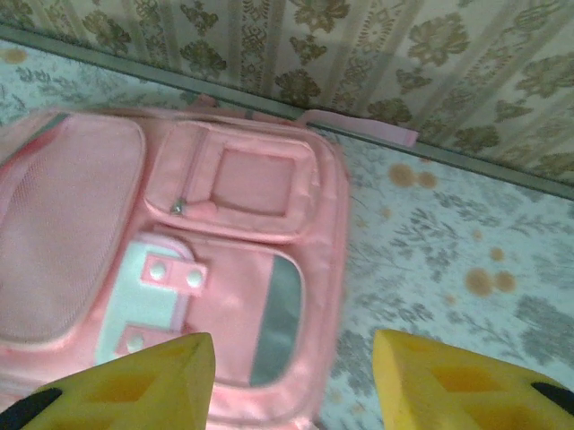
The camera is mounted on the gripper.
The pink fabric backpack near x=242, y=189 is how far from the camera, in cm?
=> approx. 33.6 centimetres
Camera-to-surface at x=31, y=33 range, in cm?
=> approx. 51.3 centimetres
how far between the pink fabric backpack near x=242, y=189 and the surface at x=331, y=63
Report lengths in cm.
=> approx. 23.6 centimetres
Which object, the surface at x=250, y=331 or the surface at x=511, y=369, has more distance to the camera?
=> the surface at x=250, y=331
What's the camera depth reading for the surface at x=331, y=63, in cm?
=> approx. 45.8 centimetres
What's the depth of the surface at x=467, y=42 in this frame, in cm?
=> approx. 38.9 centimetres
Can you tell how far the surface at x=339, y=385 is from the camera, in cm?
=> approx. 40.5 centimetres
